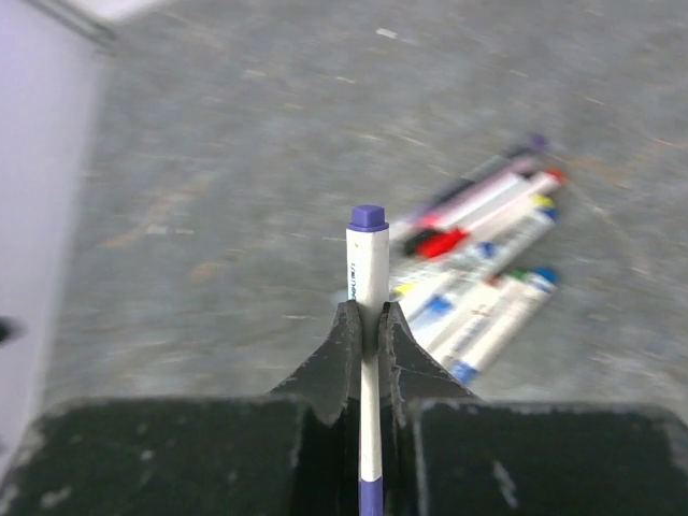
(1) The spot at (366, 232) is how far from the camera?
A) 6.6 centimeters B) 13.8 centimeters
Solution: B) 13.8 centimeters
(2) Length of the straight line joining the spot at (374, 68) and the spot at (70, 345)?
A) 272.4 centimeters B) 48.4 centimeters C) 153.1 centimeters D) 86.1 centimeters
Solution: B) 48.4 centimeters
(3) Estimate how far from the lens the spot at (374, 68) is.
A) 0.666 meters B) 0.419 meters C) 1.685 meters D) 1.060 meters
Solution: B) 0.419 meters
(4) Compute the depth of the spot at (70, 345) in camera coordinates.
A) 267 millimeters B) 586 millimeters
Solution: B) 586 millimeters
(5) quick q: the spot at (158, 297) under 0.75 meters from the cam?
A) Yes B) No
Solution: A) Yes
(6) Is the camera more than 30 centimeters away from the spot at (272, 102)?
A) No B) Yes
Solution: B) Yes
